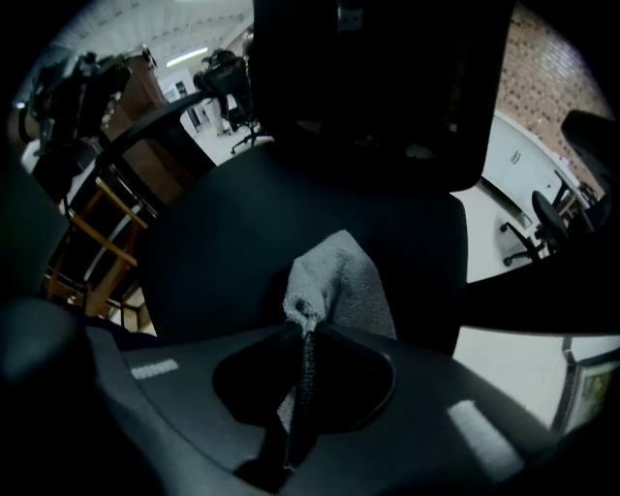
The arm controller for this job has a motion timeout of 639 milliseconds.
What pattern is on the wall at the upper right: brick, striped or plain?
Brick
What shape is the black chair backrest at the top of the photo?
Rectangular with rounded corners
Find out if the cloth @ x=339, y=276 is farther than 20 cm from the camera
no
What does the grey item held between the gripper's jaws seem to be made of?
Soft fabric
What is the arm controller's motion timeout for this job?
The motion timeout is 639 milliseconds.
